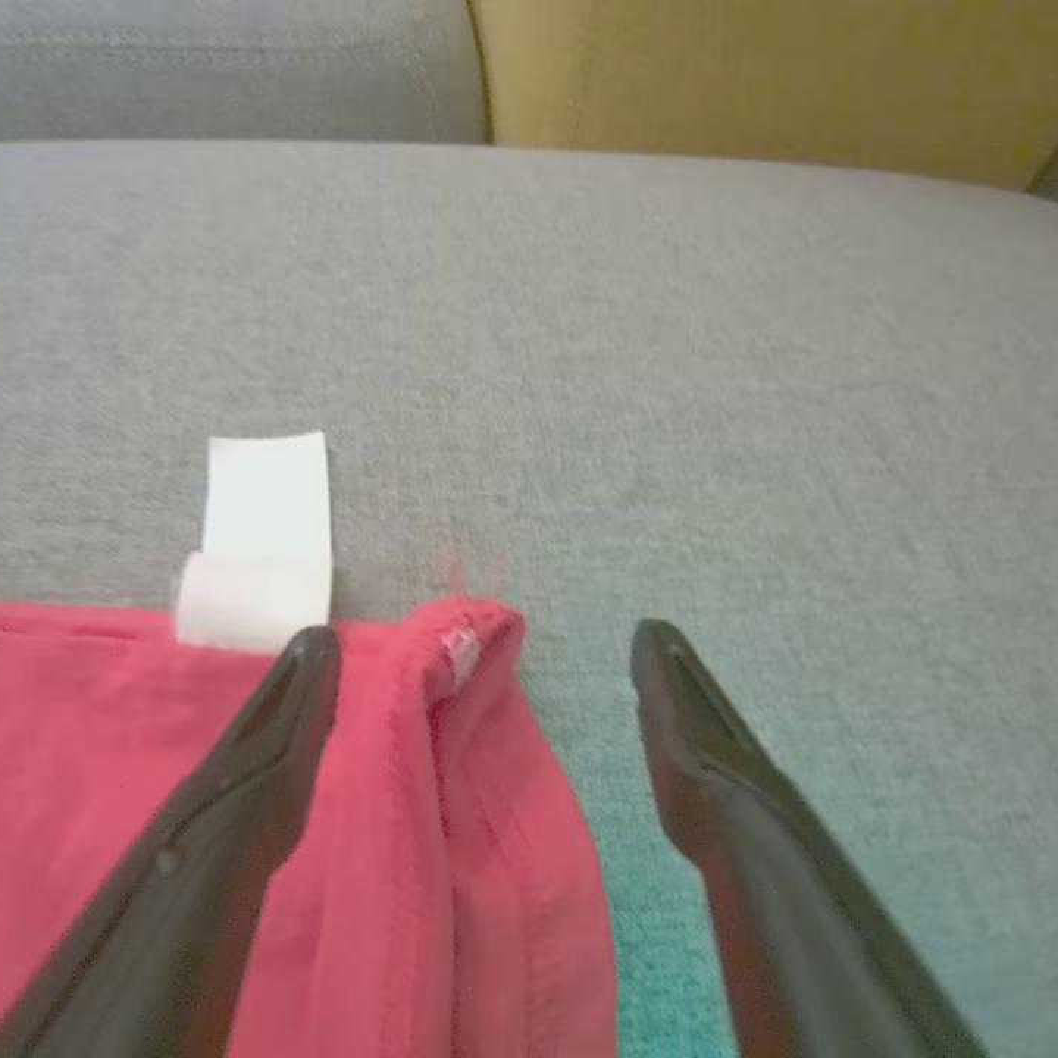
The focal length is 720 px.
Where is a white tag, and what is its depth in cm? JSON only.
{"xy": [260, 575], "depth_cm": 13.6}
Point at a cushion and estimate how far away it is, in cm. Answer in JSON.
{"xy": [835, 413], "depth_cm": 19.0}
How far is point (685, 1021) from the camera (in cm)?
11.5
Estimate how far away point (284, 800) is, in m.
0.083
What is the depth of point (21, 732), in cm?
12.2
